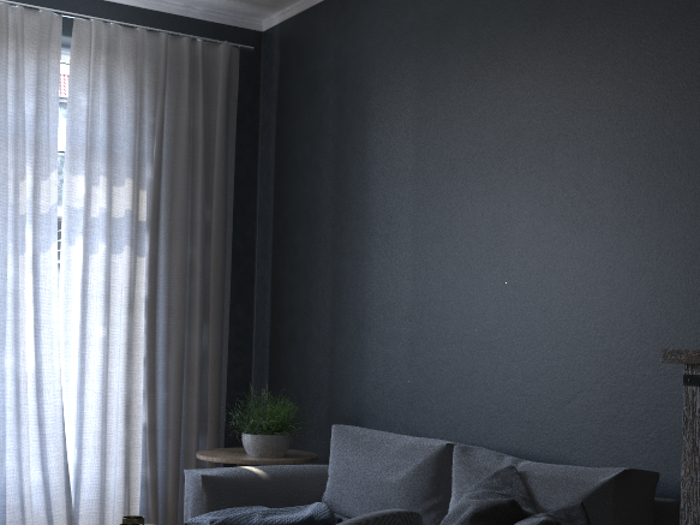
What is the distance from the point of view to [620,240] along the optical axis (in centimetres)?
374

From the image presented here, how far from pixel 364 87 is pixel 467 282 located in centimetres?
130

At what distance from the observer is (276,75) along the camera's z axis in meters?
6.06

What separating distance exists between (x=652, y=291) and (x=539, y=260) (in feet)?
1.91

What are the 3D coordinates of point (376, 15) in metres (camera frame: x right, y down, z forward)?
(0.13, -1.18, 5.20)

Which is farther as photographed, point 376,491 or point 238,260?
point 238,260

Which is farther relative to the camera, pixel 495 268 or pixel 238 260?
pixel 238 260

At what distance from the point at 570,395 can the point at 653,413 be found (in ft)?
1.30

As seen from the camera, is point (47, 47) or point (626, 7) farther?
point (47, 47)

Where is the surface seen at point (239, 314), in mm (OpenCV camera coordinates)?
(-630, 296, 6065)

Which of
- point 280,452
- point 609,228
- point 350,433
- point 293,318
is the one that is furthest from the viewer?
point 293,318

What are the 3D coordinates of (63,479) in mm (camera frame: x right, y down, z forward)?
(-1435, 1086, 5260)

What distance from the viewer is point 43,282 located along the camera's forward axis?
526 centimetres

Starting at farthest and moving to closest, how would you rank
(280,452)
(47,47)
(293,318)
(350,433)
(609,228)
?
1. (293,318)
2. (47,47)
3. (280,452)
4. (350,433)
5. (609,228)

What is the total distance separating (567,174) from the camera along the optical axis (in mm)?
3988

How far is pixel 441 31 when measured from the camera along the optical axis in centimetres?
474

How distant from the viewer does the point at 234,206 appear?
609cm

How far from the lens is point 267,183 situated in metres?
6.08

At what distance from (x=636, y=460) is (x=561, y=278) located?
75cm

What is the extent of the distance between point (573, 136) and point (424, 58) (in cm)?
109

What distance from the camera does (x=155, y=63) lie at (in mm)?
5697

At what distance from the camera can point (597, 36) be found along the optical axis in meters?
3.91

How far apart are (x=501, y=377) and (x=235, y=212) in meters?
2.36
